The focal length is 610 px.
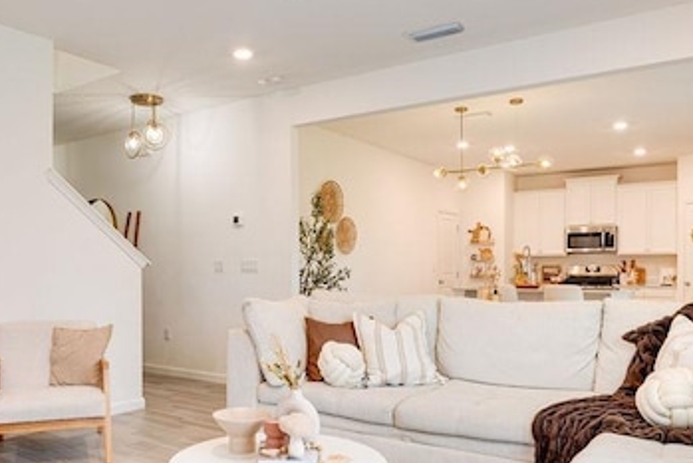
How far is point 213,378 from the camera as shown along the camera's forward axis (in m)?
6.06

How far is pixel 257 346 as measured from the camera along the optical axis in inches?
140

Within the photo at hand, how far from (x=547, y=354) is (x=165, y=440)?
8.04ft

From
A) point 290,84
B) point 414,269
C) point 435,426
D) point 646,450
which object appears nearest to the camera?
point 646,450

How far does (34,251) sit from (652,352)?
3857 mm

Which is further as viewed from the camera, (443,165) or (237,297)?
(443,165)

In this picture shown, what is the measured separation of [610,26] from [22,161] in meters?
4.10

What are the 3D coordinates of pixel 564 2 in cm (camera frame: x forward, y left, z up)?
(413, -132, 140)

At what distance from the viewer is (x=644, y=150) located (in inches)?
340

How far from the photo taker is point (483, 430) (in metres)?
2.84

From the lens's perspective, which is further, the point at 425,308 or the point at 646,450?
the point at 425,308

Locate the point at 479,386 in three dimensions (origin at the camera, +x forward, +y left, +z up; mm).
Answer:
(3404, -713, -854)

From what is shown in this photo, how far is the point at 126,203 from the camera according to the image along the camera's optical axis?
698 centimetres

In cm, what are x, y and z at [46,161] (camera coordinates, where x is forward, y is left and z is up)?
(431, 220, 51)

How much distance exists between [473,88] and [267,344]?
2599mm

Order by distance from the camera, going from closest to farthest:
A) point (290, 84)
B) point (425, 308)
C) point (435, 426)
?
point (435, 426) < point (425, 308) < point (290, 84)

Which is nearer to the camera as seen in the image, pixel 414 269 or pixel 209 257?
pixel 209 257

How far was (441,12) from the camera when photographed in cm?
420

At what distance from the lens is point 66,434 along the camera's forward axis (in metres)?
4.02

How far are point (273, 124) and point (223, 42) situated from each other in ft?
4.55

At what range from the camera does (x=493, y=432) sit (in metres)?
2.83

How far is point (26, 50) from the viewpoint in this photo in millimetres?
4248

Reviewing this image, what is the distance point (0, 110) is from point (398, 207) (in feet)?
18.5
